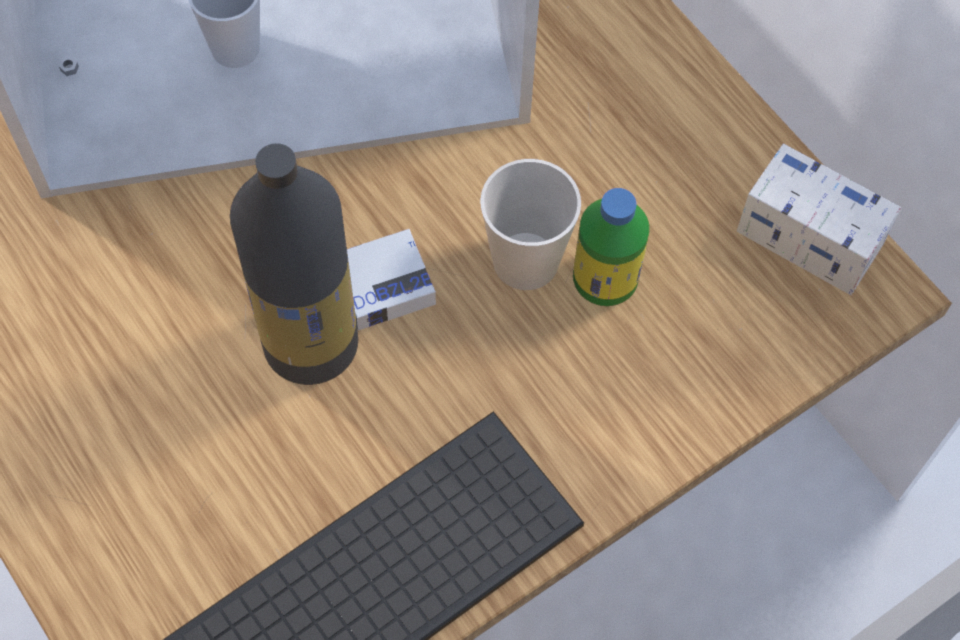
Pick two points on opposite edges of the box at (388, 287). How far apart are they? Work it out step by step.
Physical size ≈ 7.5 cm
Endpoints: (373, 241), (398, 316)
Apparent size = √((398 − 373)² + (316 − 241)²) = 79 px
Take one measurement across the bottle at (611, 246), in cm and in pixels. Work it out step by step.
Physical size ≈ 6.0 cm
Endpoints: (577, 240), (644, 253)
Apparent size = √((644 − 577)² + (253 − 240)²) = 68 px
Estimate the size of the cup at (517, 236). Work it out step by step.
Physical size ≈ 11.9 cm
Endpoints: (501, 278), (546, 162)
Apparent size = √((546 − 501)² + (278 − 162)²) = 124 px
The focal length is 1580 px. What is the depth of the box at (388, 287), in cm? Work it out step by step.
Distance = focal length × physical size ÷ apparent size = 1580 × 7.5 ÷ 79 = 150.0 cm
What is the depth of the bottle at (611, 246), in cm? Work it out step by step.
Distance = focal length × physical size ÷ apparent size = 1580 × 6.0 ÷ 68 = 139.4 cm
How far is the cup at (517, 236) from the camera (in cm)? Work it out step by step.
Distance = focal length × physical size ÷ apparent size = 1580 × 11.9 ÷ 124 = 151.6 cm
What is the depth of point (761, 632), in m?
2.209
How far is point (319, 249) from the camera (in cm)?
122.5
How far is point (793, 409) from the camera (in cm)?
142.5
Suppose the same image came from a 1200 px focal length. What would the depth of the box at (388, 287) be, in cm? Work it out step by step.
Distance = focal length × physical size ÷ apparent size = 1200 × 7.5 ÷ 79 = 113.9 cm
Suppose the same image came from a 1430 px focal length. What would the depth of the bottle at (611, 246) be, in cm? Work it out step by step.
Distance = focal length × physical size ÷ apparent size = 1430 × 6.0 ÷ 68 = 126.2 cm
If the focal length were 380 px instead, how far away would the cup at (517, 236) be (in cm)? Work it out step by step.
Distance = focal length × physical size ÷ apparent size = 380 × 11.9 ÷ 124 = 36.5 cm
